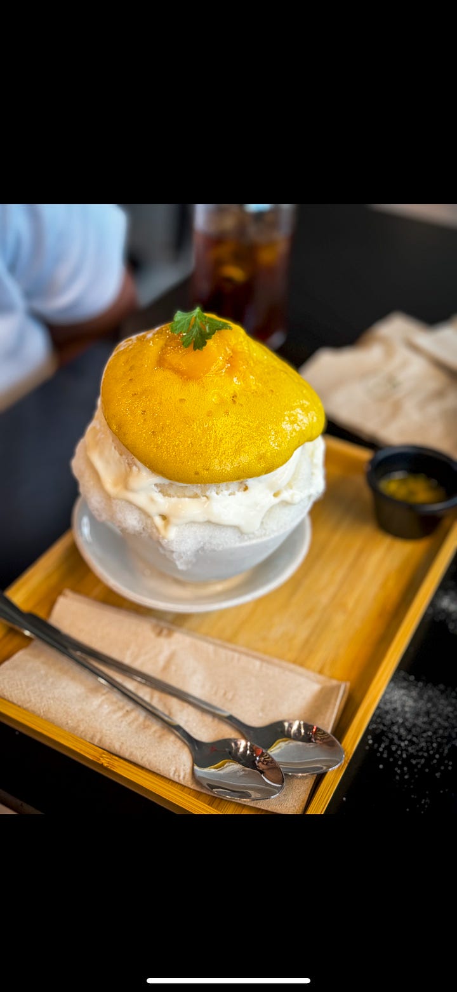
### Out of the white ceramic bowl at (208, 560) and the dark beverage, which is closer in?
the white ceramic bowl

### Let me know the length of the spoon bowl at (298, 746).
about 5.9cm

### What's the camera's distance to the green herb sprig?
about 65.5cm

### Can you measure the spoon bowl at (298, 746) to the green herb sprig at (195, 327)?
about 24.5cm

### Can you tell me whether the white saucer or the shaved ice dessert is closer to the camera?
the shaved ice dessert

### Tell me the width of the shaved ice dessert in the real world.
about 14.3cm

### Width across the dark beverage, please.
about 7.9cm

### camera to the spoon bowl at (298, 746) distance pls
about 64.4cm

